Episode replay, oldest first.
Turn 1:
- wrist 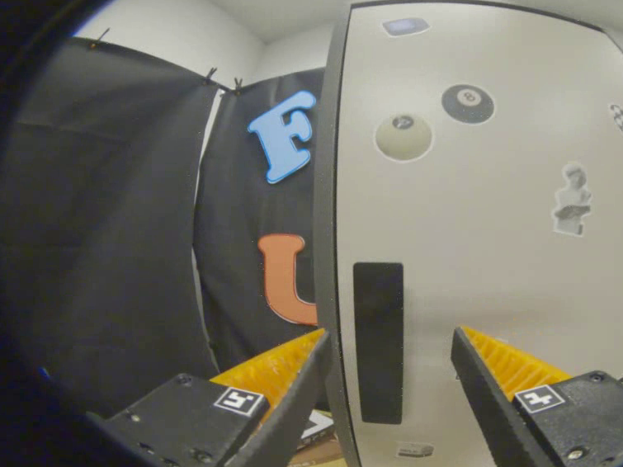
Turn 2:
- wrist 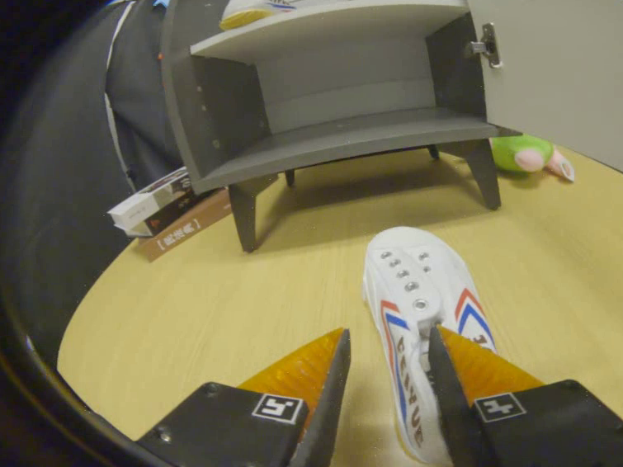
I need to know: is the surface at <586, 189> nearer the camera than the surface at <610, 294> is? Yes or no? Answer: no
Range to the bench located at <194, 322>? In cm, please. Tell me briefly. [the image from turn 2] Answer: About 24.5 cm from the camera.
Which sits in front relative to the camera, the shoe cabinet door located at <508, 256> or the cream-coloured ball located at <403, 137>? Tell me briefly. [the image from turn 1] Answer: Going with the shoe cabinet door.
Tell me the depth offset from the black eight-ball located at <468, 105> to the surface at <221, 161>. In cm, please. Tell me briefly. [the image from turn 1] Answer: Looks like 75.7 cm.
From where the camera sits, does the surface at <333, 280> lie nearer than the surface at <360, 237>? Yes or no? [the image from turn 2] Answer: yes
